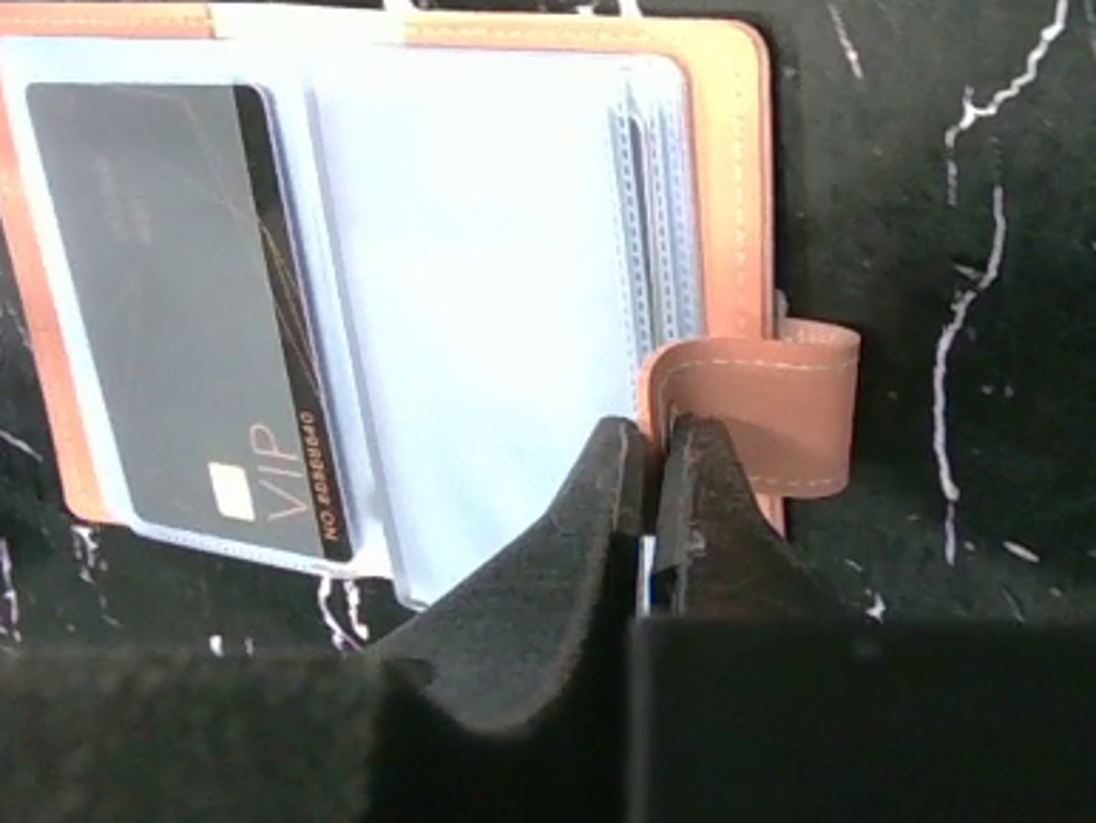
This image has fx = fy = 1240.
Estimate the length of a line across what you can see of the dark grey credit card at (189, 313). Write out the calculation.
True size ≈ 8.8 cm
Opposite edges: (144, 85), (236, 544)
Size in the image = √((236 - 144)² + (544 - 85)²) = 468 px
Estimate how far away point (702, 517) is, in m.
0.11
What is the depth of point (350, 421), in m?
0.21
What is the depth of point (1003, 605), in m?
0.17
